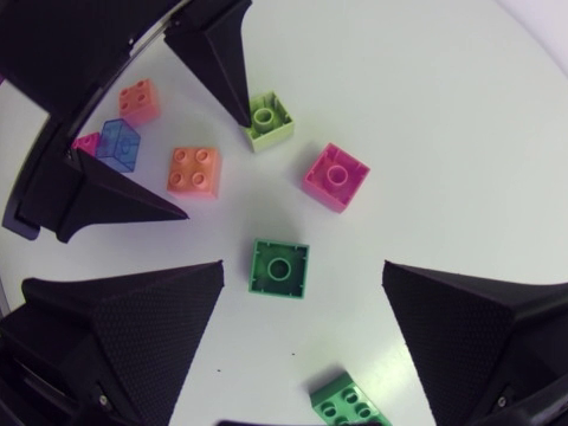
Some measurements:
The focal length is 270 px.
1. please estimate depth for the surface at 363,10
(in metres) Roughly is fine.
0.23 m
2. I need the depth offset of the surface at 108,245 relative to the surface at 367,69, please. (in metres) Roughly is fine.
-0.03 m
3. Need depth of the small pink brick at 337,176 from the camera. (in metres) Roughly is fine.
0.17 m
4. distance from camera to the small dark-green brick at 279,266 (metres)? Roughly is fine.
0.15 m
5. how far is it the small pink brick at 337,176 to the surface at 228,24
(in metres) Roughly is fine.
0.11 m
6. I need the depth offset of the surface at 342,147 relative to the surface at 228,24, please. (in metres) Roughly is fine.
0.09 m
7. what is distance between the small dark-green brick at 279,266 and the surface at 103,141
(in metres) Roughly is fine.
0.16 m
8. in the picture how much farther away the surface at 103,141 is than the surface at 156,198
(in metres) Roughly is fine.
0.03 m
